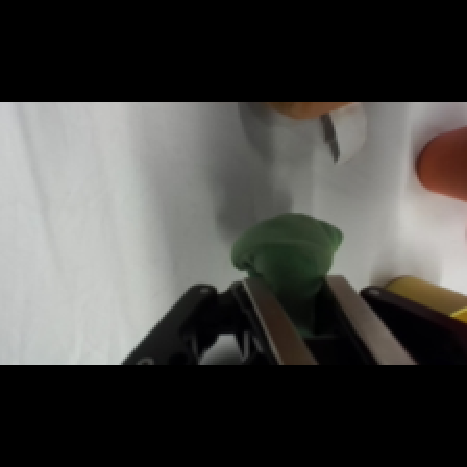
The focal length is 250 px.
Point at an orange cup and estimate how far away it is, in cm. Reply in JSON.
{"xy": [440, 167], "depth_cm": 21.6}
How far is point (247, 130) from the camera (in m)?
0.230
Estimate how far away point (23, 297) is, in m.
0.260
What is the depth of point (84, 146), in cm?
22.7
